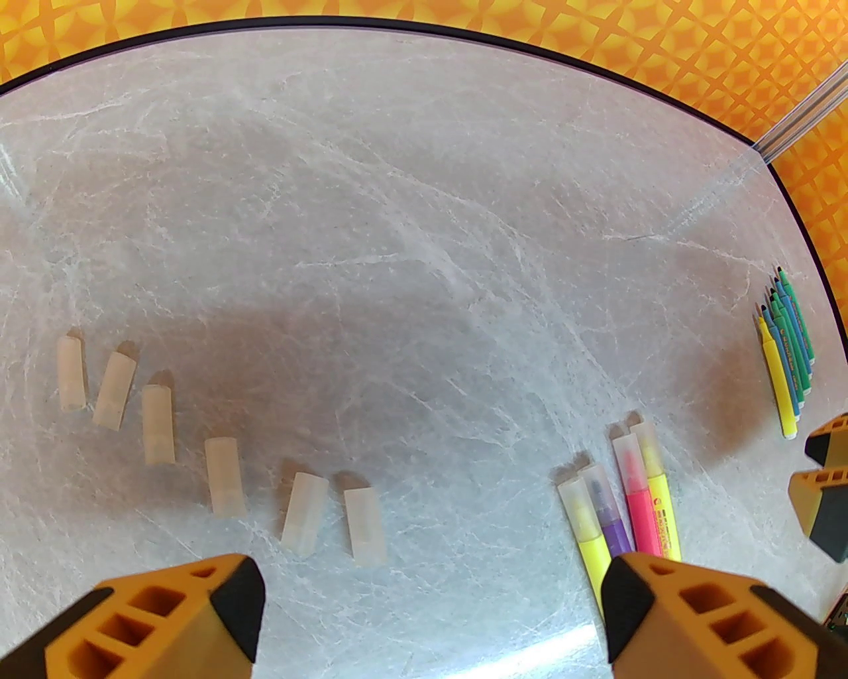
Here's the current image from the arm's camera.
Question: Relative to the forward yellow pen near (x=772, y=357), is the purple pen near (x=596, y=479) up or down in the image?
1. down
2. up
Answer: 1

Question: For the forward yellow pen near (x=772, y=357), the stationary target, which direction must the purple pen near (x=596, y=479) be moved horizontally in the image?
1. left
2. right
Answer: 2

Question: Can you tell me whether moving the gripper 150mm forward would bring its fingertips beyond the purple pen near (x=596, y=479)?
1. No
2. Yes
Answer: 2

